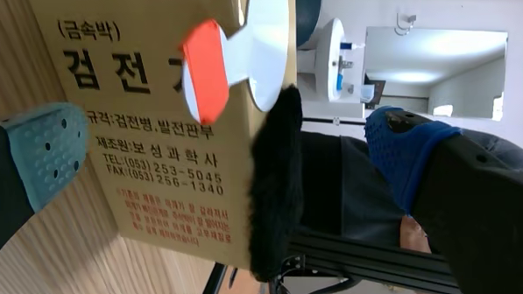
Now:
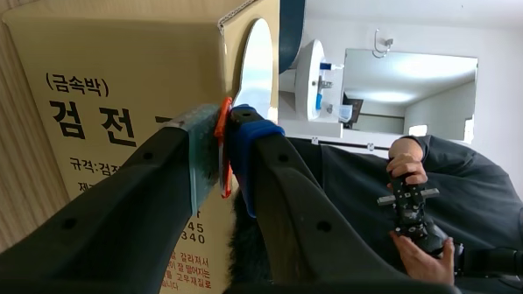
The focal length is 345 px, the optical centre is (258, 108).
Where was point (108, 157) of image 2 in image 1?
[123, 107]
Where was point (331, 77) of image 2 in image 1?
[352, 57]
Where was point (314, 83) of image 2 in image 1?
[335, 63]
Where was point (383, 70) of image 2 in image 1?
[406, 48]
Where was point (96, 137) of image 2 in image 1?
[111, 87]
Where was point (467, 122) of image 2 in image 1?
[496, 100]
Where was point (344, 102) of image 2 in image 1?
[366, 82]
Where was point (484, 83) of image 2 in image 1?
[515, 59]
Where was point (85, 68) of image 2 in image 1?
[96, 11]
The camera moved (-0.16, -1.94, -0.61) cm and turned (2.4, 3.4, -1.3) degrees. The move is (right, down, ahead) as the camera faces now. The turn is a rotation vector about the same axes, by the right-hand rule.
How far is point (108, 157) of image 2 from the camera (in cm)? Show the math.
Same point in image 1: (123, 107)
Lens distortion: small
Without the rotation = (123, 107) rotated by (-2.4, -3.4, 1.3) degrees = (99, 118)
Disparity in y = 118 − 157 = -39 px
Pixels from centre = 118 − 108 = 10 px
Depth = (focal length × move down − pixels from centre × move ahead) ÷ disparity = (345 × (-1.94) − 10 × (-0.61)) ÷ (-39) = (-669.3 − (-6.1)) ÷ (-39) = -663.2 ÷ (-39) = 17.0 cm
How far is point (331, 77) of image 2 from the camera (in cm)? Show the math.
Same point in image 1: (352, 57)
Lens distortion: small
Without the rotation = (352, 57) rotated by (-2.4, -3.4, 1.3) degrees = (331, 74)
Disparity in y = 74 − 77 = -3 px, too small to triangulate
Depth by eye ≈ 262.4 cm
